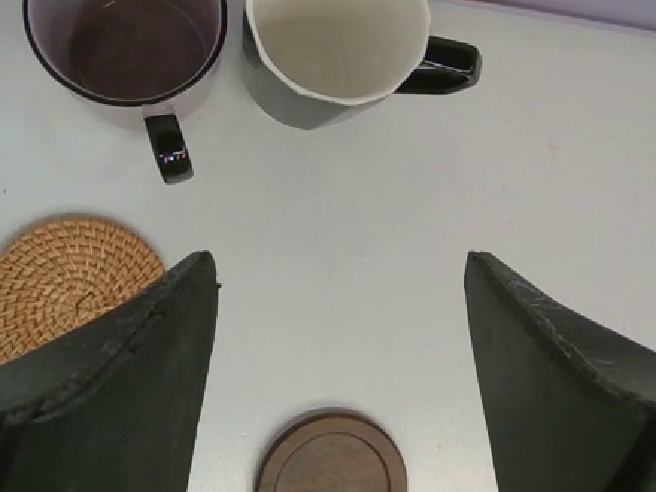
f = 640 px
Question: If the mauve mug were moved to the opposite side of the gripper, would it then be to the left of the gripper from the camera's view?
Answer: no

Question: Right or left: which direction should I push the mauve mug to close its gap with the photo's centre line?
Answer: right

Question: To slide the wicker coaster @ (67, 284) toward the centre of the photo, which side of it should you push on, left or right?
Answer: left

